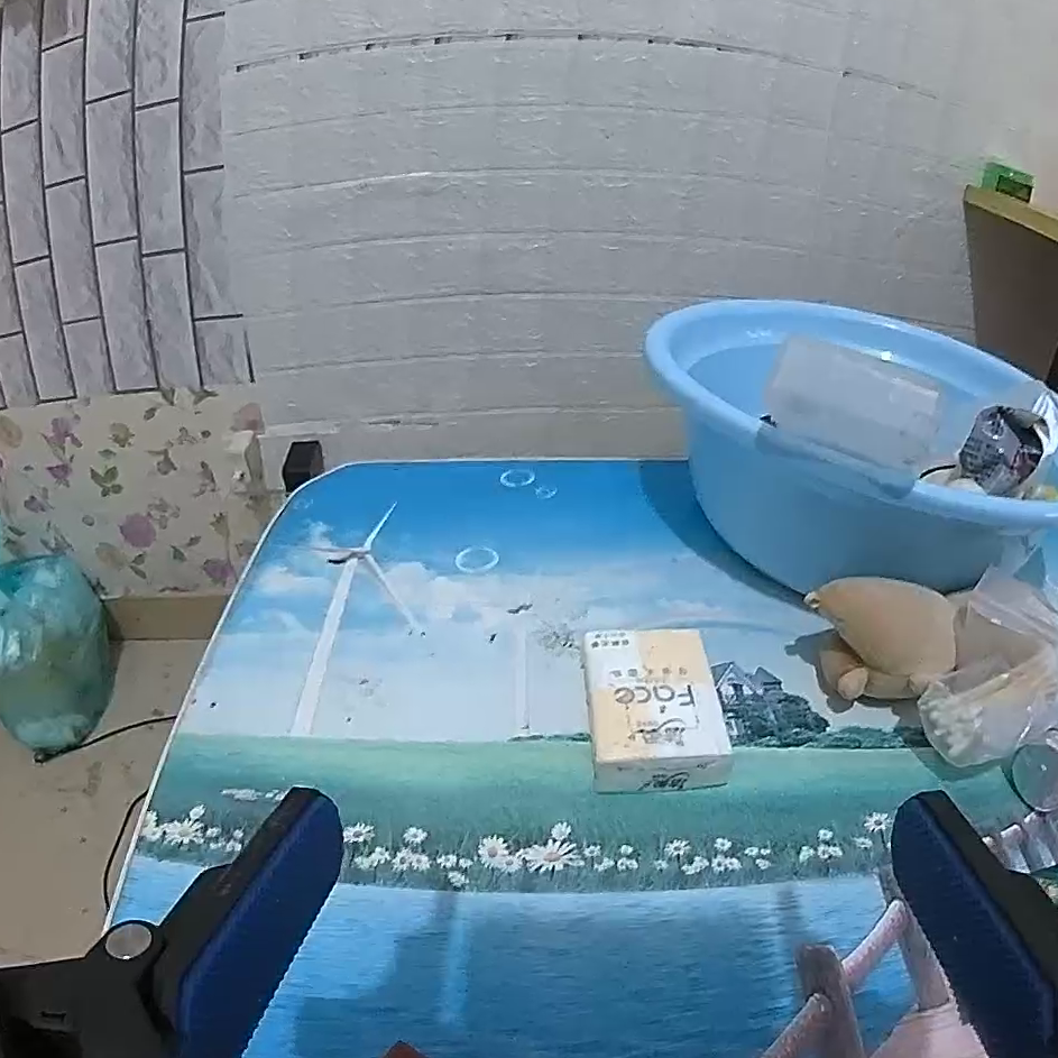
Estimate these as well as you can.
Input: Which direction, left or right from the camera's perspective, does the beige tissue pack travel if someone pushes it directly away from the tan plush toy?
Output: left
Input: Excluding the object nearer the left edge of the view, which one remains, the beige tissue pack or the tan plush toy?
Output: the tan plush toy
